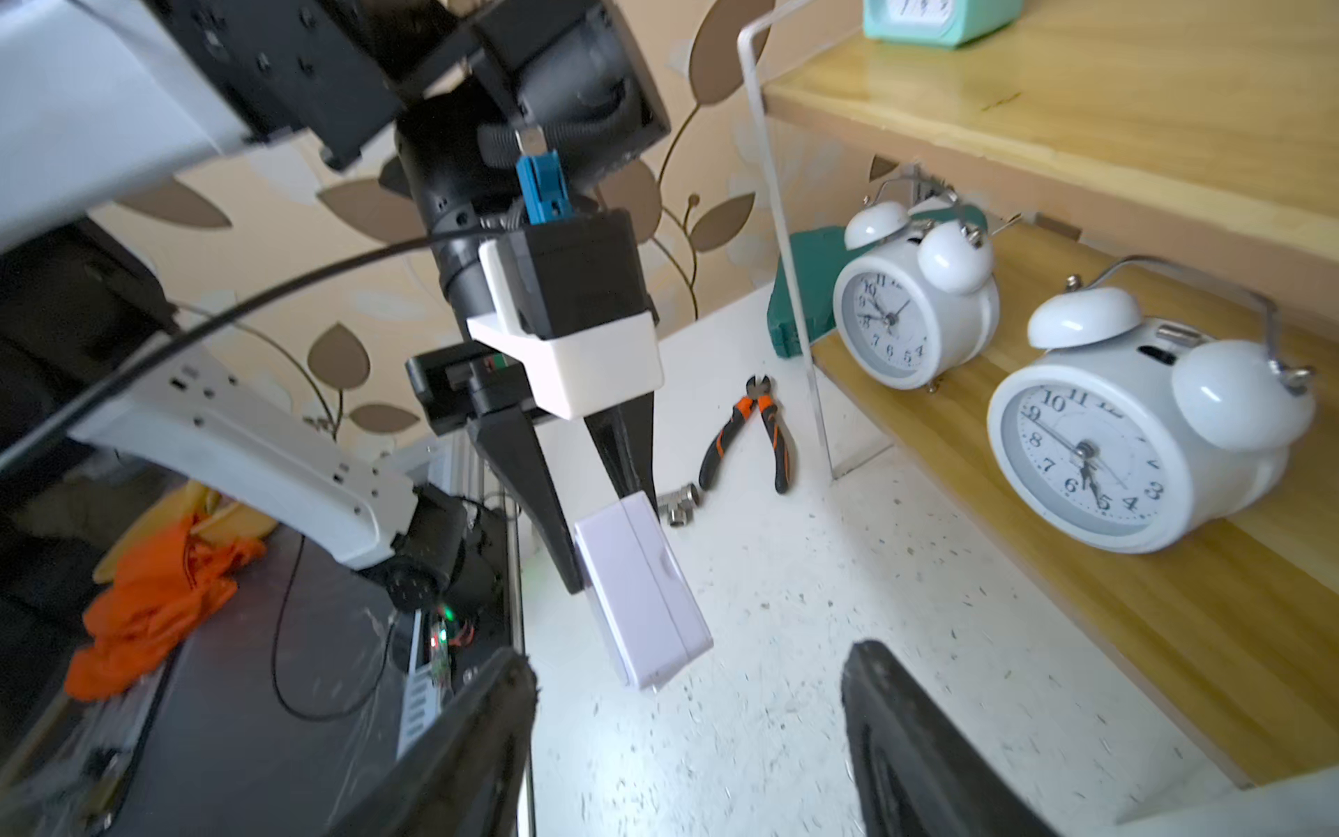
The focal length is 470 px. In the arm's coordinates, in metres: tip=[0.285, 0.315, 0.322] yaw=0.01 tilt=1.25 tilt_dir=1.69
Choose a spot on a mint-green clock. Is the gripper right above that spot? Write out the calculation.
Mint-green clock: pixel (946, 30)
Spot straight below the gripper: (833, 832)
Offset right in the picture ≈ 0.118 m
Offset up in the picture ≈ 0.196 m
Picture right, in the arm's axes = (cos(yaw), sin(yaw)) = (cos(0.01), sin(0.01)) = (1.000, 0.010)
Picture up, in the arm's axes = (-sin(yaw), cos(yaw)) = (-0.010, 1.000)
Move = offset right × picture right + offset up × picture up = 0.118 × (1.000, 0.010) + 0.196 × (-0.010, 1.000) = (0.116, 0.197) m
Target = tip + move = (0.285, 0.315) + (0.116, 0.197) = (0.401, 0.512) m
Distance to move = √(0.116² + 0.197²) = 0.229 m
Lined up (within 0.02 m)? 0.229 ≥ 0.02, so no
